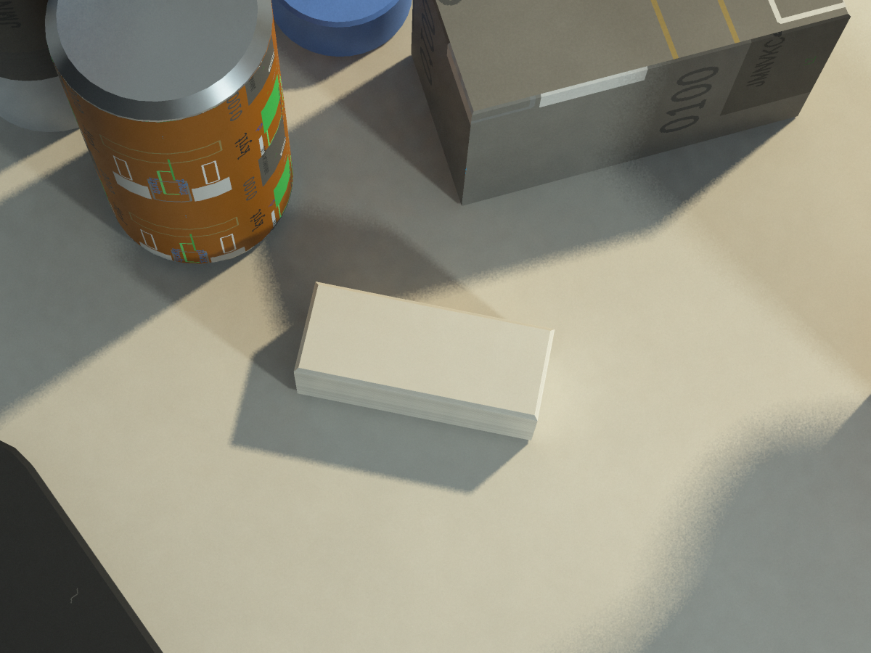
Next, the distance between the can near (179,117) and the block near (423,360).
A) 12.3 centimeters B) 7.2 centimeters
A
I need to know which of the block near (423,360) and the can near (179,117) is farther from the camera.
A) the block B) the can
A
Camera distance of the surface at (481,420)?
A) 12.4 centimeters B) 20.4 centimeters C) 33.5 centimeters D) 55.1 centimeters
D
